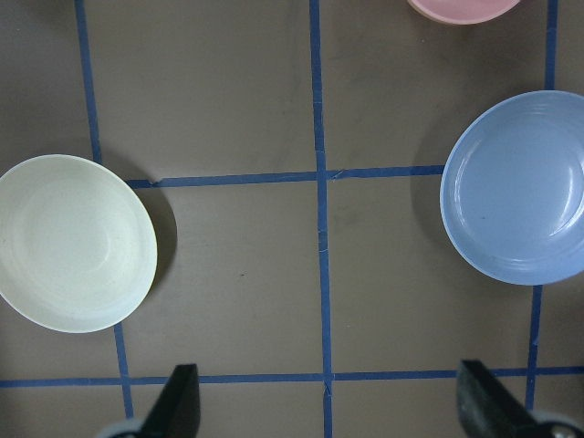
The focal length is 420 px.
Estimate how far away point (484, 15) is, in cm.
38.3
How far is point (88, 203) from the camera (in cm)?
47.2
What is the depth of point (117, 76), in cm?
45.3
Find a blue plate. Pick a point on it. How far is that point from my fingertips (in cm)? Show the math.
Where the fingertips would meet: at (325, 371), depth ≈ 16.0 cm
Blue plate: at (512, 191), depth ≈ 45.4 cm
Ahead = object depth - fingertip depth = 45.4 - 16.0 = 29.4 cm
Right of the fingertips ≈ 22.2 cm
Down from the fingertips ≈ -8.8 cm
Distance = √(ahead² + right² + down²) = √(29.4² + 22.2² + (-8.8)²) = 37.9 cm
